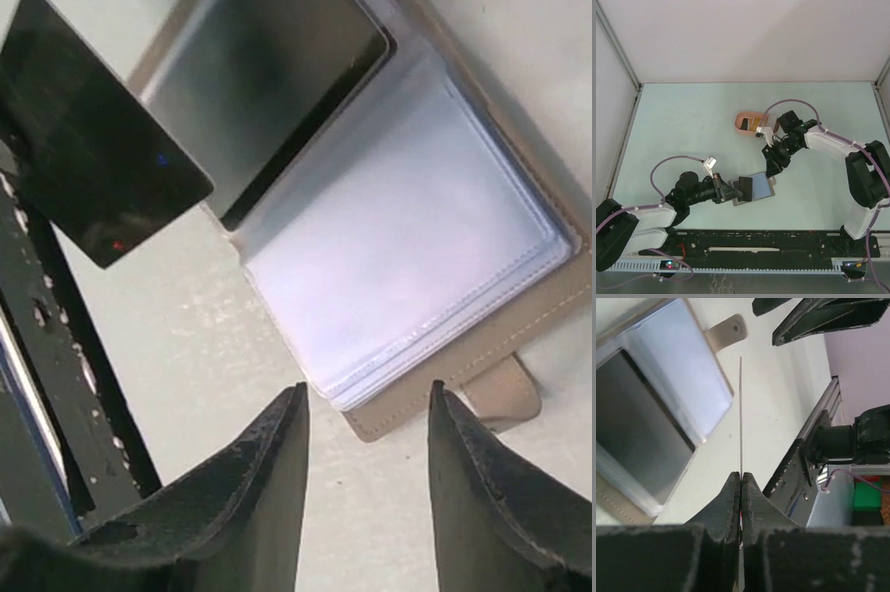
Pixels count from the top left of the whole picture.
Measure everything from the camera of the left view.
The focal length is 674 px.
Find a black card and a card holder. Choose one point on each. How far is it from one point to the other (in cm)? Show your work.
Black card: at (97, 155), depth ~ 16.6 cm
Card holder: at (408, 248), depth ~ 19.7 cm
Difference across the image ~ 8.1 cm
Depth difference = 19.7 - 16.6 = 3.1 cm
Distance = sqrt(difference across the image**2 + depth difference**2) = sqrt(8.1**2 + 3.1**2) = 8.7 cm
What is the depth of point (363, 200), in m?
0.20
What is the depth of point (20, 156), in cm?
18.0
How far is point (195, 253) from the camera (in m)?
0.26
